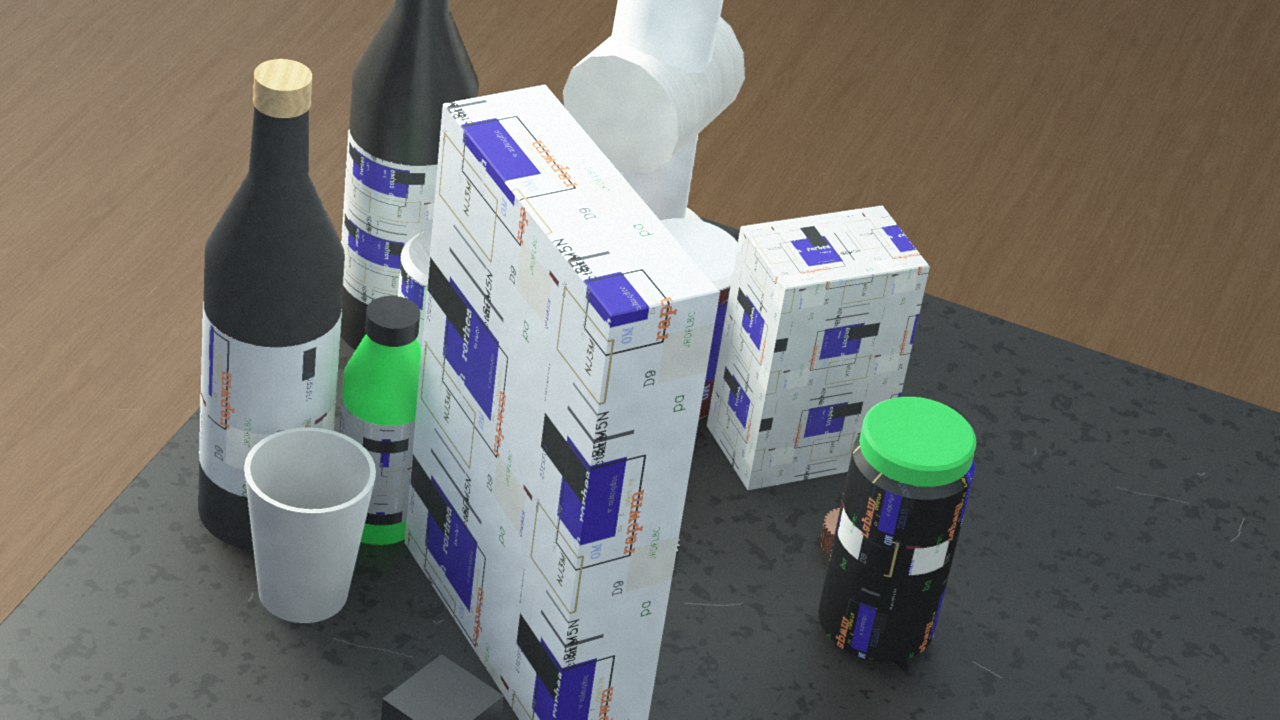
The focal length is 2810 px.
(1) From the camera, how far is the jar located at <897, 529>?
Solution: 1.5m
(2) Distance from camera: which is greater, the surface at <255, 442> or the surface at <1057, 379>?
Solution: The surface at <1057, 379>
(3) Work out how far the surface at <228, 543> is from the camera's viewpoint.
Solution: 1.6m
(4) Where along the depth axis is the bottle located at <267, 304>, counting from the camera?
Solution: 1.5m
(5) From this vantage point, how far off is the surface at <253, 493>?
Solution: 1.5m
